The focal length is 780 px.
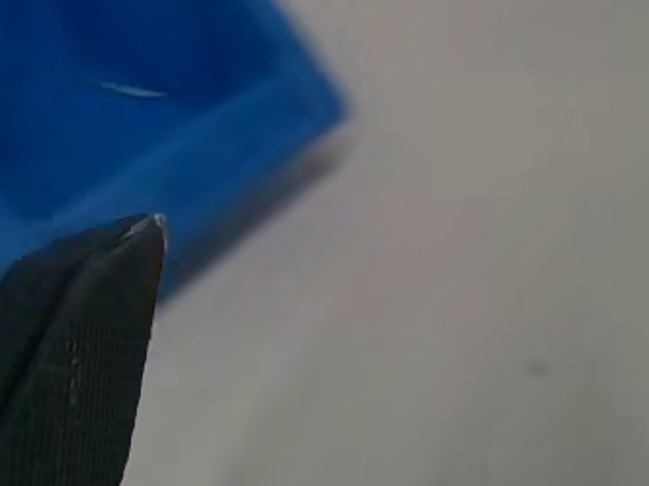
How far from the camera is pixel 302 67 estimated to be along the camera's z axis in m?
0.252

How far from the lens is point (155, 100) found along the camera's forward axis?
1.032 ft

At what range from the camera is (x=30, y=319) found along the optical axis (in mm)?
72

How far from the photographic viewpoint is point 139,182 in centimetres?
22.1

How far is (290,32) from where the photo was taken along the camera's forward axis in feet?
0.828

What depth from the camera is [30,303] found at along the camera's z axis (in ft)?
0.244

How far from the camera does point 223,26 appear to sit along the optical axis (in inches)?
10.46

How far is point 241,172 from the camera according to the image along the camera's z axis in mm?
240

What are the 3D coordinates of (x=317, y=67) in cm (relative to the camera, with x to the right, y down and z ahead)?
(-0.2, -5.9, 25.6)

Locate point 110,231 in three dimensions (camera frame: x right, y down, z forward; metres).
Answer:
(-0.025, -0.002, 0.093)

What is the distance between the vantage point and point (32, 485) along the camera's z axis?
6.7 centimetres

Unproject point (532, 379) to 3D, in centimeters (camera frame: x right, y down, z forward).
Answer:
(5.1, 3.4, 19.1)
